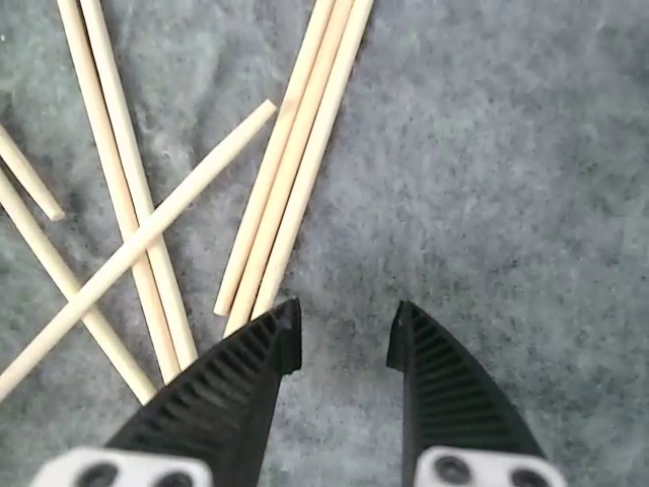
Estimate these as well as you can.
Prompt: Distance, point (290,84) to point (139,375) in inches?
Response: about 3.9 in

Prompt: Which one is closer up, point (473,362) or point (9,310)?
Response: point (473,362)

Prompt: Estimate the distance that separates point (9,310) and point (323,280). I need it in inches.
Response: about 4.1 in

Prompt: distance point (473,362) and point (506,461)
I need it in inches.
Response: about 1.1 in

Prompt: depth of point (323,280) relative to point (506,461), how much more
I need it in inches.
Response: about 2.5 in

